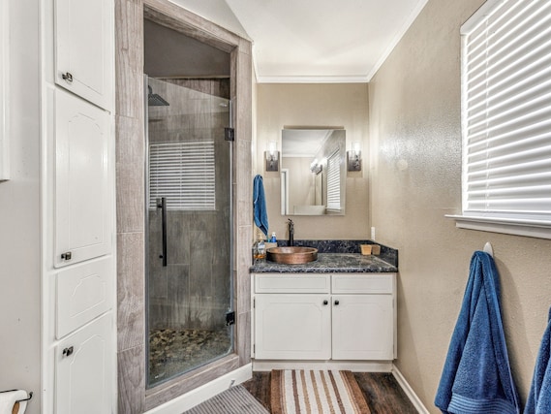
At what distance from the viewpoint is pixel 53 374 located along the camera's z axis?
3.89 feet

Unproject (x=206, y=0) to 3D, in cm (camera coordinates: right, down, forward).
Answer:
(-43, -131, 192)

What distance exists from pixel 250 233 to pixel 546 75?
187cm

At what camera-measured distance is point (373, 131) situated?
2875mm

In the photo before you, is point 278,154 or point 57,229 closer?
point 57,229

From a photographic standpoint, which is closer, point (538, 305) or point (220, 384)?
point (538, 305)

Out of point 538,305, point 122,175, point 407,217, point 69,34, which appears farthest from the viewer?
point 407,217

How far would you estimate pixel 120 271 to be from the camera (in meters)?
1.65

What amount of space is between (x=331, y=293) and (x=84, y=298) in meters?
1.64

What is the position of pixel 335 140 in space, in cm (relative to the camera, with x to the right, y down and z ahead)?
(59, -65, 297)

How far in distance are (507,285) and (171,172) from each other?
1922 millimetres

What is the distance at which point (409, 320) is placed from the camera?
6.97ft

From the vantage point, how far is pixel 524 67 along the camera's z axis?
109cm

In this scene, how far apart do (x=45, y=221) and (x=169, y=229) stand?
93cm

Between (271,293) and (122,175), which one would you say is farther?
(271,293)

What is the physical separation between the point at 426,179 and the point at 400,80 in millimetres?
840

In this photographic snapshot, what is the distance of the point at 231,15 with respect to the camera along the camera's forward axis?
2083 mm

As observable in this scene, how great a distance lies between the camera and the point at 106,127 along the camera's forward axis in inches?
59.7

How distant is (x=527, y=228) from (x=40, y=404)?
6.14 feet

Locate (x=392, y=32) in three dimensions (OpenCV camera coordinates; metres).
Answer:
(0.87, -1.29, 2.24)

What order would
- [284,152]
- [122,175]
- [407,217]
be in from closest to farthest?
[122,175], [407,217], [284,152]

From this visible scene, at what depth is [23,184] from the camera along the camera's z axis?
3.74 ft

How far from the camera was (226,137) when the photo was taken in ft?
7.51
